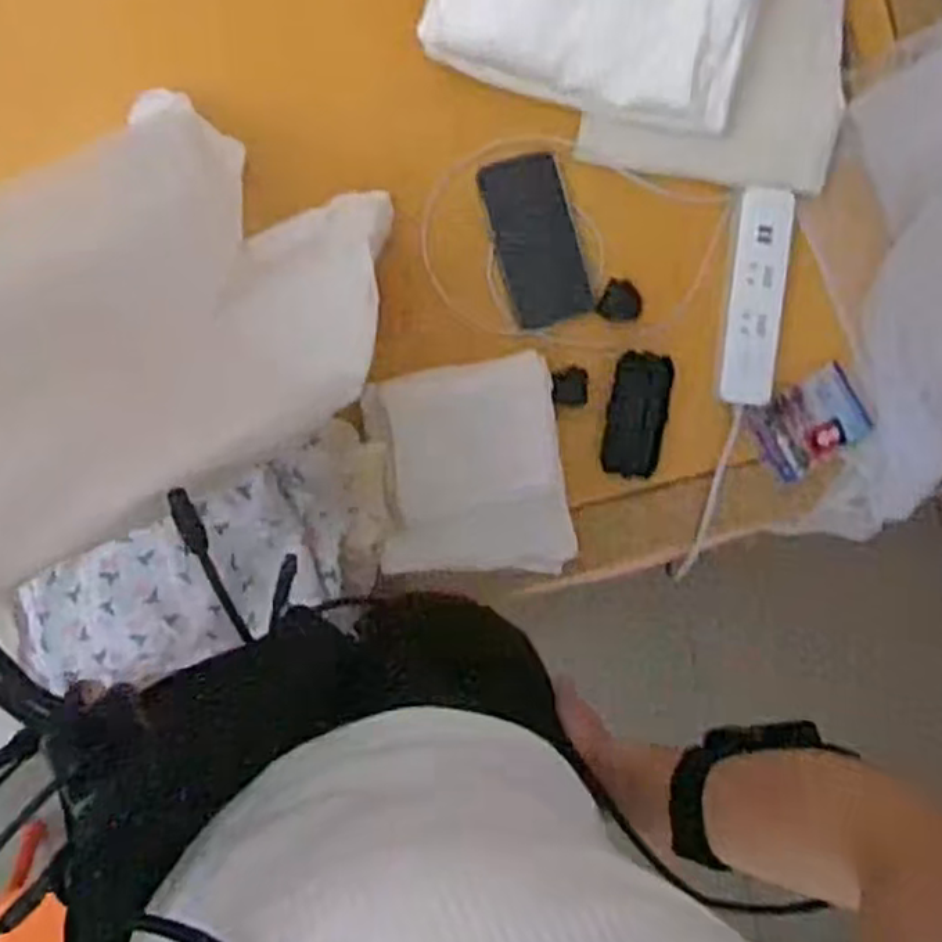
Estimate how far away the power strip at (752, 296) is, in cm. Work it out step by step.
Edge pixels: (768, 188), (744, 406)
True size ≈ 19.3 cm
Size in pixels = √((768 - 744)² + (406 - 188)²) = 219 px
Focal length ≈ 940 px
Depth = focal length · true size / size in pixels = 940 · 19.3 / 219 = 82.8 cm
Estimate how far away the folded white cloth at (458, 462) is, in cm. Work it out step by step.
Edge pixels: (471, 363), (471, 572)
True size ≈ 18.3 cm
Size in pixels = 572 - 363 = 209 px
Depth = focal length · true size / size in pixels = 940 · 18.3 / 209 = 82.3 cm
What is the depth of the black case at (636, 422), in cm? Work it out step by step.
Edge pixels: (649, 351), (623, 478)
True size ≈ 11.5 cm
Size in pixels = √((649 - 623)² + (478 - 351)²) = 130 px
Depth = focal length · true size / size in pixels = 940 · 11.5 / 130 = 83.2 cm
